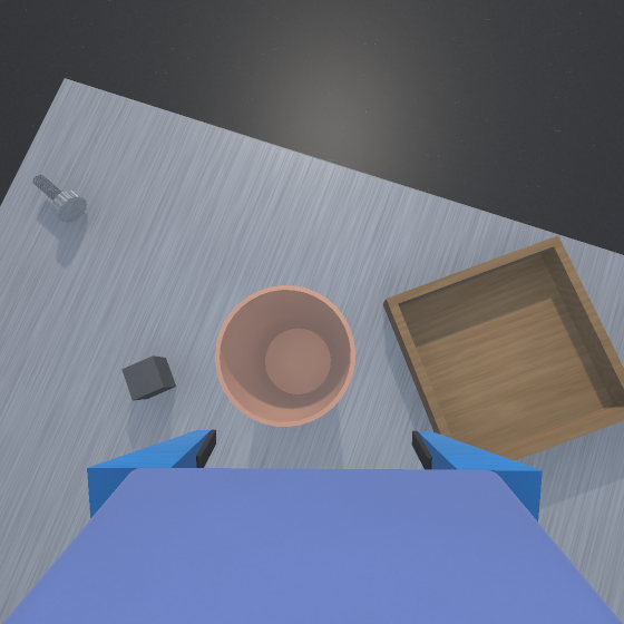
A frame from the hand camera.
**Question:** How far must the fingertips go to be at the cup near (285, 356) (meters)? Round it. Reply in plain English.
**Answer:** The cup near (285, 356) lies roughly 0.21 m from the fingertips.

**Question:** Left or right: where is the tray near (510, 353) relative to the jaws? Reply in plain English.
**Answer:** In the photo, the tray near (510, 353) is found to the right of the gripper.

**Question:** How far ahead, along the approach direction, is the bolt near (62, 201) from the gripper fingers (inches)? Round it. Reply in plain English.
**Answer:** The forward distance from the fingertips along the gripper's pointing direction to the bolt near (62, 201) is 9 in.

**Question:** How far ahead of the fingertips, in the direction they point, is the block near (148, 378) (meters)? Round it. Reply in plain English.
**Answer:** The remaining forward travel before the fingers are even with the block near (148, 378) is 0.18 m.

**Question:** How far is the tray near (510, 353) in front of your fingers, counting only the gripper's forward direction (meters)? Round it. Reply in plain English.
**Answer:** Looking down the gripper's axis, the fingertips are behind the tray near (510, 353) by 0.20 m.

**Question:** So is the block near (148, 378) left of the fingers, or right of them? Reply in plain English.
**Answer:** To reach the block near (148, 378), the hand has to go left.

